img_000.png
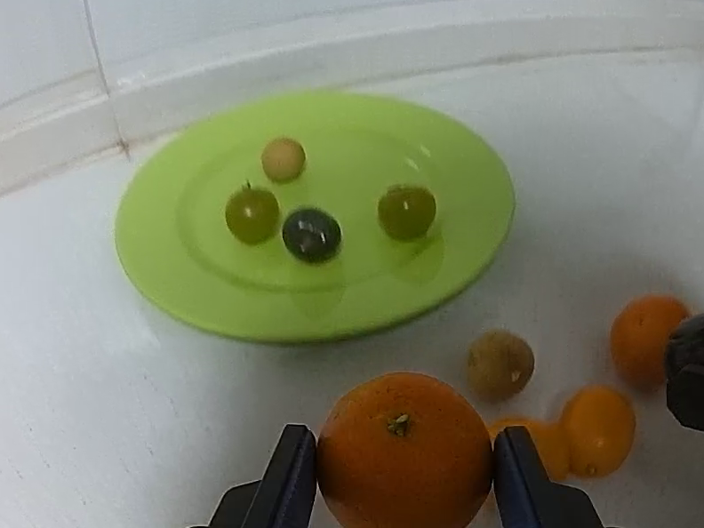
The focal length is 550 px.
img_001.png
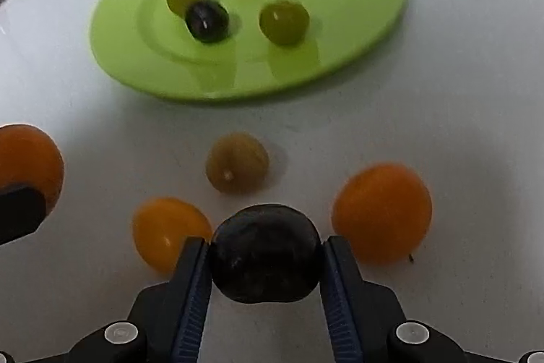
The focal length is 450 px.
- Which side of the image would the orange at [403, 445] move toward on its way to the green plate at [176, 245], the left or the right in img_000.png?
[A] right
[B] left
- B
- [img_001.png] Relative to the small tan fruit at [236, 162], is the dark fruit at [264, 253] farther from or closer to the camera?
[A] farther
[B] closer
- B
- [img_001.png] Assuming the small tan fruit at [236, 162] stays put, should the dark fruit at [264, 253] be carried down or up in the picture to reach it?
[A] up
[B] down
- A
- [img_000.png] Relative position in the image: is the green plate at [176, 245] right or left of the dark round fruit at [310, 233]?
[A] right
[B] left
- B
